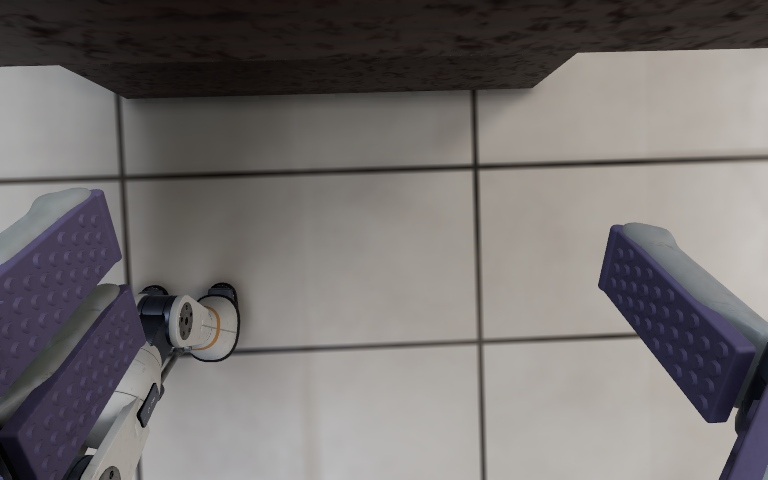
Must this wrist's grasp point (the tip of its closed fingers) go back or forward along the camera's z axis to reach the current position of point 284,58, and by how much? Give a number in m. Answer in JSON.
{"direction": "forward", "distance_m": 0.558}

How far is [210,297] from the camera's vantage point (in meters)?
1.254

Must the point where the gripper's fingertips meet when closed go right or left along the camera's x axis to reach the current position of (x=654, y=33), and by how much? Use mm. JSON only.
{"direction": "right", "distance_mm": 336}

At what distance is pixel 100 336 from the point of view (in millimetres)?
117

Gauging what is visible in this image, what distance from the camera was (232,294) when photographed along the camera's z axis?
4.267 feet

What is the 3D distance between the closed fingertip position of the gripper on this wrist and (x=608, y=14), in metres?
0.567

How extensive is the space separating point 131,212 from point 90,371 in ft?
4.364

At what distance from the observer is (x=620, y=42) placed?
2.203 ft

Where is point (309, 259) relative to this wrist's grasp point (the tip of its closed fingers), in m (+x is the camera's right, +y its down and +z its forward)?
(-0.186, 0.044, 1.198)

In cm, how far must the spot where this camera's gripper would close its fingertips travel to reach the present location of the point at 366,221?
120.0

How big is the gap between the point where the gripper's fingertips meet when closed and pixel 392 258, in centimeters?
120.6

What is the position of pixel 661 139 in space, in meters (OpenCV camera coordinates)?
(0.716, -0.259, 1.346)

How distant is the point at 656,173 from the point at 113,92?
1.392 m

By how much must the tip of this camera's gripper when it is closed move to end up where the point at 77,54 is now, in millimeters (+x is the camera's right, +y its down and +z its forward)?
(-376, -236, 515)

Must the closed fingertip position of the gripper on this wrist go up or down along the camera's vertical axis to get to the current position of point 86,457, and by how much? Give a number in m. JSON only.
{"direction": "down", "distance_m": 0.268}

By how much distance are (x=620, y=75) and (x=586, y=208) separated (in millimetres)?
350

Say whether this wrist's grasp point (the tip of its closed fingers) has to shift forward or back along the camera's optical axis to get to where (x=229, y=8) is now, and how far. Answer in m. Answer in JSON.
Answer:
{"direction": "forward", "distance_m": 0.391}

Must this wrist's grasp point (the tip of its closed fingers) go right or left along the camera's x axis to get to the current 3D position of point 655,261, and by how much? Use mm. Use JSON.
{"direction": "right", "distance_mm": 63}

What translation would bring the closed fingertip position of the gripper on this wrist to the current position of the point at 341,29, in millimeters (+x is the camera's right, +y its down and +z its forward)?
(-44, -244, 459)

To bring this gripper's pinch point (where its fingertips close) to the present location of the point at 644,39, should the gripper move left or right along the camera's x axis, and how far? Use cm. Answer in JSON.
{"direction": "right", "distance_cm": 33.5}
